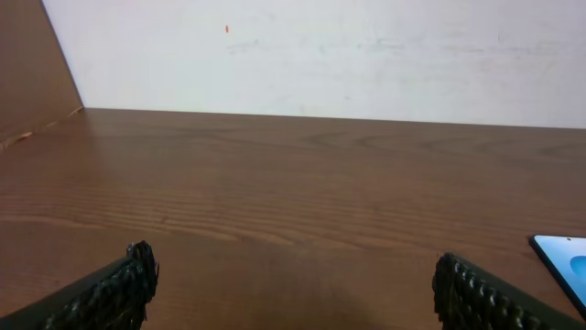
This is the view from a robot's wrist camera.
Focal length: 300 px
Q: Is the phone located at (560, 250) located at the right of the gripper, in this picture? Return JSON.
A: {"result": true}
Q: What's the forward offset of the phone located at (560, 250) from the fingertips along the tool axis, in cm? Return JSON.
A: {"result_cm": 16.5}
